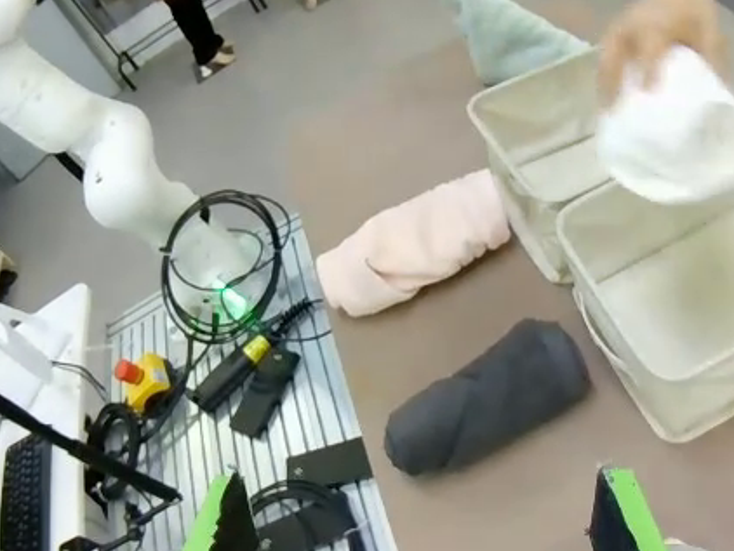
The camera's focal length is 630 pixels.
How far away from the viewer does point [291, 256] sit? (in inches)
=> Point [291, 256] sits about 45.0 inches away.
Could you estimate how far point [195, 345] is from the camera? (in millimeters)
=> Somewhere near 1077 millimeters.
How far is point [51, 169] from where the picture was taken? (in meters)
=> 4.022 meters, roughly.
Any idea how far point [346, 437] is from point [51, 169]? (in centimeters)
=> Roughly 395.5 centimeters in a straight line.
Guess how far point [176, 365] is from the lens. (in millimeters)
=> It's 1100 millimeters away.
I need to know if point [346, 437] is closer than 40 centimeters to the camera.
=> Nope
